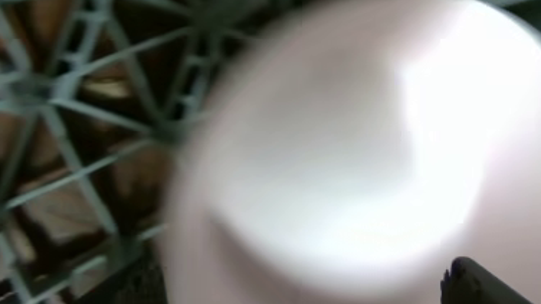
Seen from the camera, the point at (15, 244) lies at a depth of 20.1 cm.
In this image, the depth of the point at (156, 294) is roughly 9.5 cm.
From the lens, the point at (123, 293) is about 7.9 cm away.
